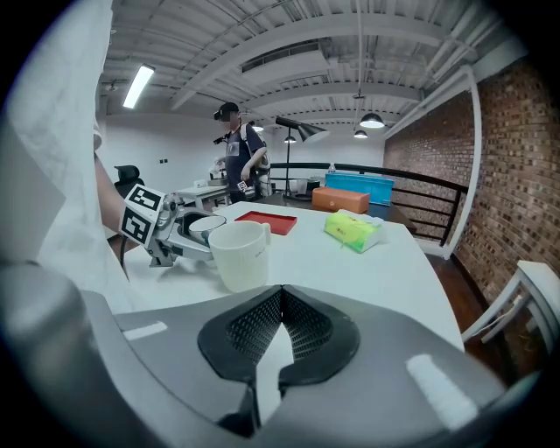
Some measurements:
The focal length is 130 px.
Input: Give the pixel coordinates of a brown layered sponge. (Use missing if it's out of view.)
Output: missing
Input: Find a mug and give the pixel. (Use missing if it's out of view.)
Output: (238,255)
Input: Any idea how far pixel (301,165) is from pixel (336,272)? Roughly is fine.
Output: 6 feet
